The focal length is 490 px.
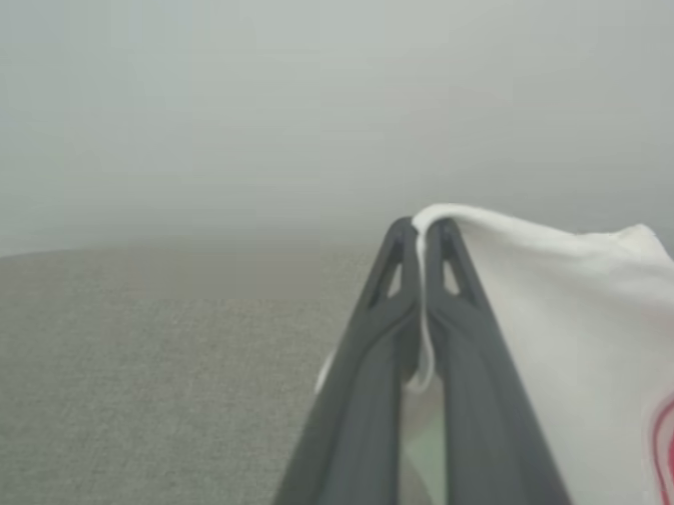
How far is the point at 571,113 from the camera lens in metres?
0.487

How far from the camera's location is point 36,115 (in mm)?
569

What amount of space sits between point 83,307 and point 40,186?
302mm

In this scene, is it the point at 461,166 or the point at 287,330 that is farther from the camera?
the point at 461,166

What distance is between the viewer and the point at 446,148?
53.1 cm

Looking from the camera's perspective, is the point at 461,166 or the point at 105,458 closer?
the point at 105,458

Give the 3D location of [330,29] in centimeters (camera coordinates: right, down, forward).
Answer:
(-0.8, -21.8, 47.2)

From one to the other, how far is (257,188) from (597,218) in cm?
41.1

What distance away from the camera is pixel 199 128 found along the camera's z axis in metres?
0.554

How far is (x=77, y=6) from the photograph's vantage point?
49.2 cm

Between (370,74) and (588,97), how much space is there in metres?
0.236

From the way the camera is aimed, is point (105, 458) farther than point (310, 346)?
No

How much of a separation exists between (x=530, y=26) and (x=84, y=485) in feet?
1.585

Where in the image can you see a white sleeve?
[569, 302]

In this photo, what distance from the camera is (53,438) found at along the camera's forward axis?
0.993 ft

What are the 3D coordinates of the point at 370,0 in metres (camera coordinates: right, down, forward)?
(0.028, -0.241, 0.449)

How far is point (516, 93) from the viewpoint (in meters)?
0.483

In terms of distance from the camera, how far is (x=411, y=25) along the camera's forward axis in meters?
0.457
